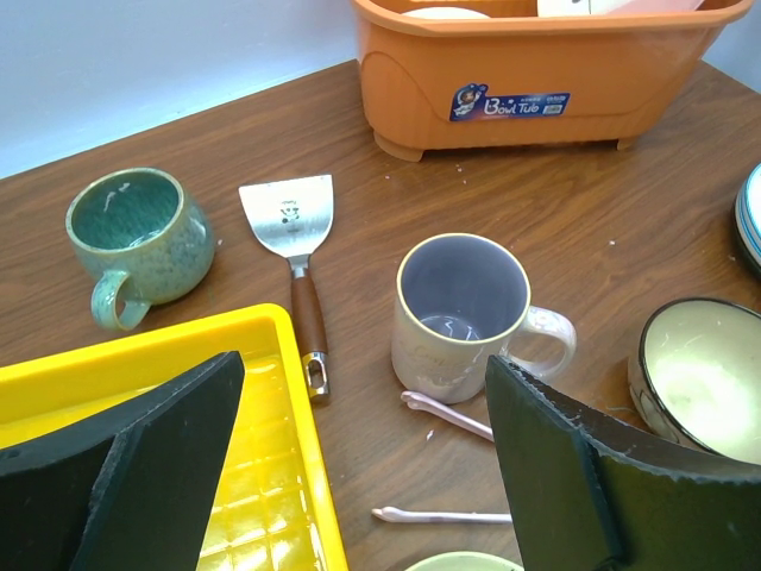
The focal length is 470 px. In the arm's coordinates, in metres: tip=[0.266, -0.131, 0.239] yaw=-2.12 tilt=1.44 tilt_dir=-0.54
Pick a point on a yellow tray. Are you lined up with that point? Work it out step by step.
Yellow tray: pixel (275, 477)
Going straight down, the gripper lands at: (375, 499)
Offset right in the picture ≈ -0.073 m
Offset up in the picture ≈ 0.014 m
Picture right, in the arm's axes = (cos(yaw), sin(yaw)) = (cos(-2.12), sin(-2.12)) = (-0.522, -0.853)
Picture up, in the arm's axes = (-sin(yaw), cos(yaw)) = (0.853, -0.522)
Move = offset right × picture right + offset up × picture up = -0.073 × (-0.522, -0.853) + 0.014 × (0.853, -0.522) = (0.050, 0.055) m
New position = tip + move = (0.266, -0.131) + (0.050, 0.055) = (0.316, -0.076) m
Distance to move = √(0.050² + 0.055²) = 0.074 m
Lined up (within 0.02 m)? 0.074 ≥ 0.02, so no
